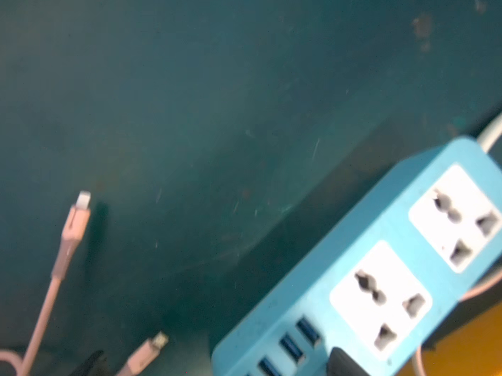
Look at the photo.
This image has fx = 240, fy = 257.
Q: Please state the horizontal and vertical adjustment that aligns the gripper's axis with the blue power strip at [371, 282]. (in cm) Roughly is fine.
A: Right 6 centimetres / up 2 centimetres
